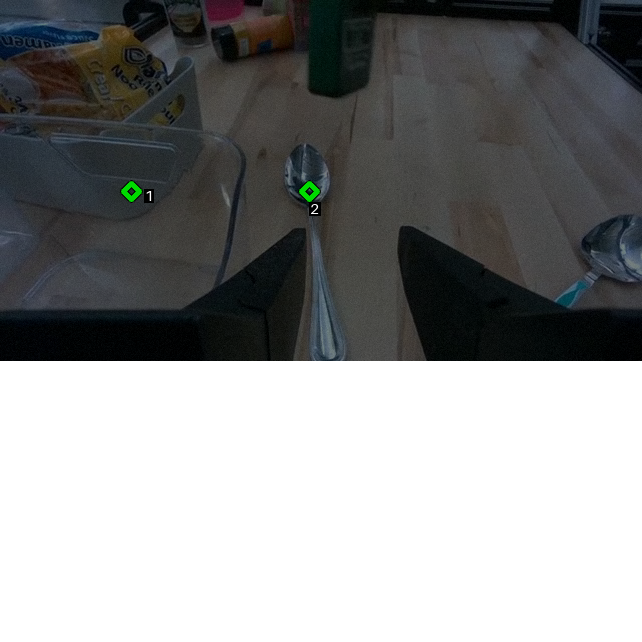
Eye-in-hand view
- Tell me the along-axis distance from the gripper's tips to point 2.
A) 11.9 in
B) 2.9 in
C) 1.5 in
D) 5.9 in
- D
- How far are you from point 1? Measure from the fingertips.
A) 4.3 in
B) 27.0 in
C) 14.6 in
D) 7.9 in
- D
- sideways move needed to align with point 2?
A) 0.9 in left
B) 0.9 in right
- A
